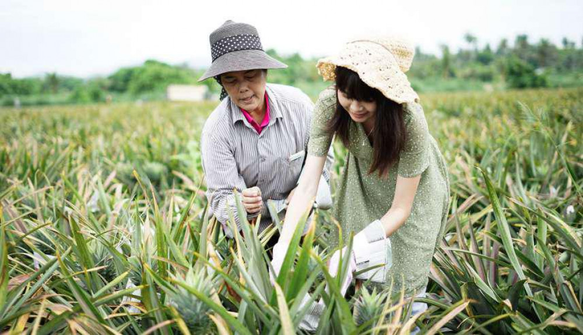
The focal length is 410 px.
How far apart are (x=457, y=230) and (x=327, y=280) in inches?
44.7

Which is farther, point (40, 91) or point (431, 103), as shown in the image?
point (40, 91)

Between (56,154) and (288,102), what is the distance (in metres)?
2.61

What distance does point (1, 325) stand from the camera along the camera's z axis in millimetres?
1211

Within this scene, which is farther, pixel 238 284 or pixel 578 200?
pixel 578 200

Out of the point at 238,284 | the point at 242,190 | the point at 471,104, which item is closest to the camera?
the point at 238,284

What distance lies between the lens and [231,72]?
72.6 inches

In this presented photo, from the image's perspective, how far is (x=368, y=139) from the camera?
161cm

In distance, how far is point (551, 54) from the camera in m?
57.0

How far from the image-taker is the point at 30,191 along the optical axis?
250 centimetres

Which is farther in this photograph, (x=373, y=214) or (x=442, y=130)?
(x=442, y=130)

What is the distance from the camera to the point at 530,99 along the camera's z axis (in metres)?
9.82

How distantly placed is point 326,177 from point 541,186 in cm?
161

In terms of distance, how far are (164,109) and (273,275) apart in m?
11.5

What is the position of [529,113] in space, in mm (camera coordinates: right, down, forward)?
(1051, -237, 1808)

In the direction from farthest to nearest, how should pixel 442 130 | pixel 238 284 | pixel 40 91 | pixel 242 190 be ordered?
1. pixel 40 91
2. pixel 442 130
3. pixel 242 190
4. pixel 238 284

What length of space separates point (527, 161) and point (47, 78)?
12644 millimetres

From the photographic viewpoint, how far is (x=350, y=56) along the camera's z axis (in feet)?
4.33

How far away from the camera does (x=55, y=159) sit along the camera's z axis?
11.4 feet

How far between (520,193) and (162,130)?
4.55 meters

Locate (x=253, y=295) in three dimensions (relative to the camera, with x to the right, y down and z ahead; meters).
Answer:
(-0.10, 0.33, 1.07)

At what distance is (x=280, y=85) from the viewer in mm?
2189

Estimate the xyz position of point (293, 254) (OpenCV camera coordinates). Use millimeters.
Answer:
(6, 236, 1104)
